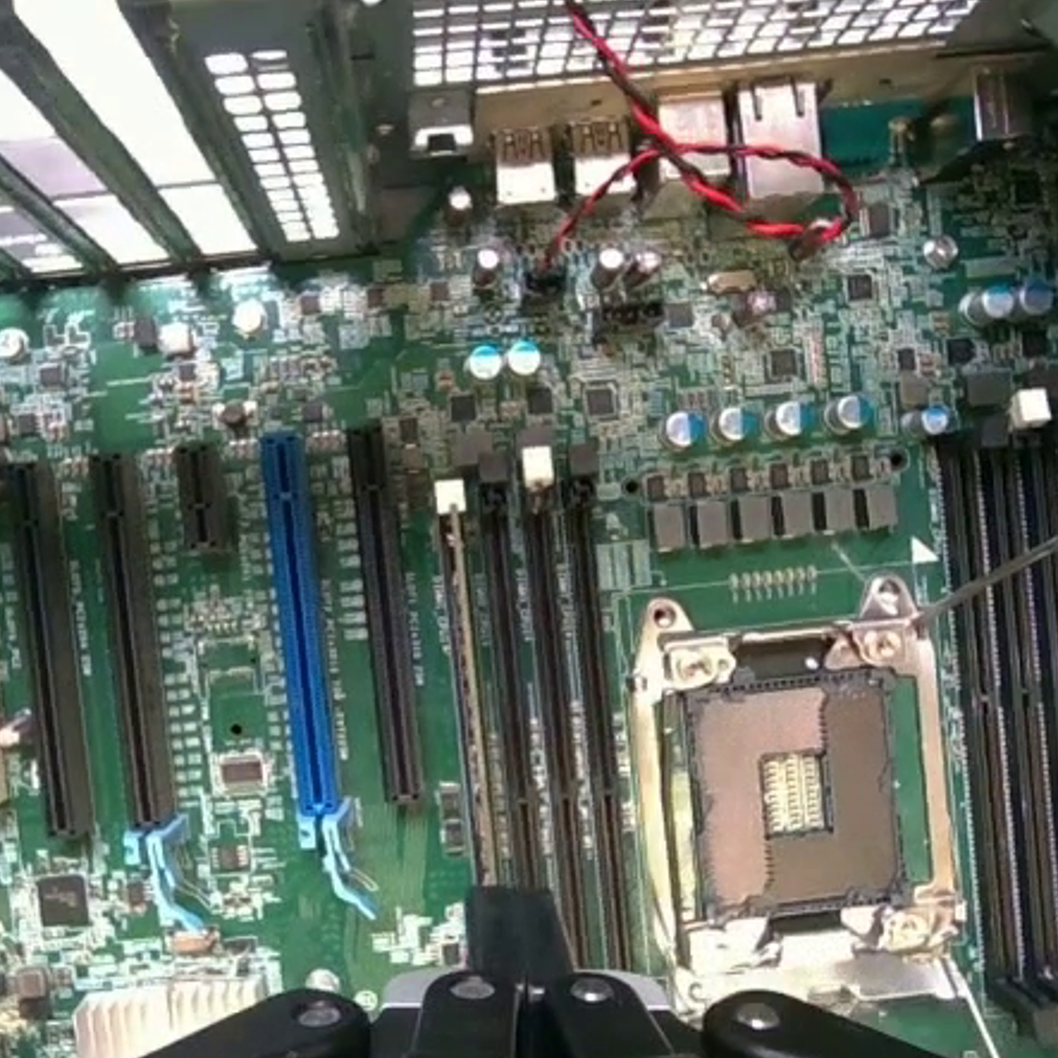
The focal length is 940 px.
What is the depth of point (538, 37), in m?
0.18
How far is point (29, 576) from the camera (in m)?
0.22
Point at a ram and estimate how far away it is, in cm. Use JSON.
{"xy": [471, 700], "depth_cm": 23.0}
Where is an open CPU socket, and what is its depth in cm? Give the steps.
Location: (786, 794)
Edge pixels: (638, 815), (946, 780)
Span in pixels = sqrt((946 - 638)^2 + (815 - 780)^2) = 310 px
Real span: about 7.8 cm
Depth = focal length * real span / span in pixels = 940 * 7.8 / 310 = 23.7 cm
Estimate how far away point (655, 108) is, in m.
0.20
